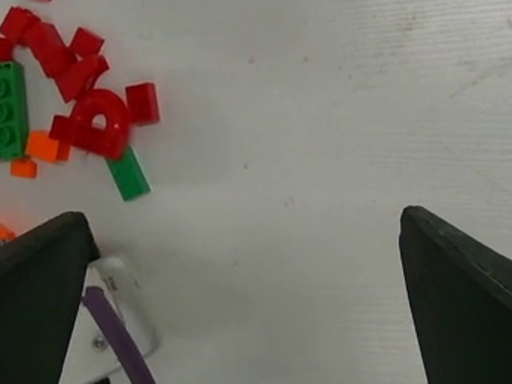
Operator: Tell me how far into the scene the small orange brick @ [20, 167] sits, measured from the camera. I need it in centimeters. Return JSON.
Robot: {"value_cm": 39.3}
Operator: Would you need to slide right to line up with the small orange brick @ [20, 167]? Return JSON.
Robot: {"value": false}
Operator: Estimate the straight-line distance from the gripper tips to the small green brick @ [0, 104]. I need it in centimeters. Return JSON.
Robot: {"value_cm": 30.2}
